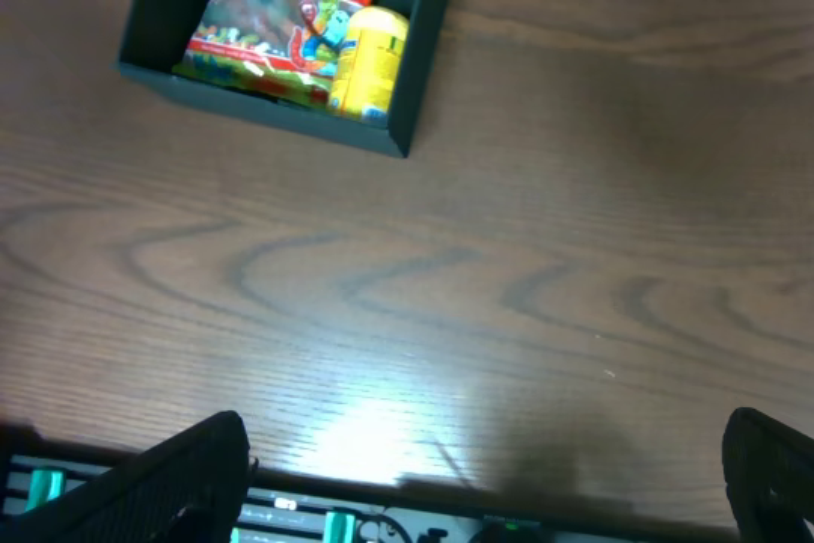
<question>What tool-frame translation puts the tip on the box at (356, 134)?</question>
<answer>Left by 0.096 metres; up by 0.009 metres; forward by 0.312 metres.</answer>
